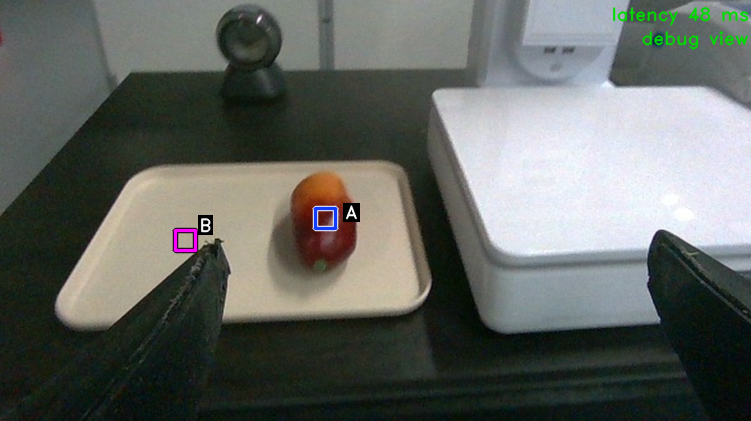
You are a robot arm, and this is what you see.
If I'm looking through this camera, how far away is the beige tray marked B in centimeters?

49.0 cm

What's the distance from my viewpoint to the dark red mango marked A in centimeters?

43.9 cm

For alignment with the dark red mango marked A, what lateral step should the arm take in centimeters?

6.3 cm to the left

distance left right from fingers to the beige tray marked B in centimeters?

20.2 cm to the left

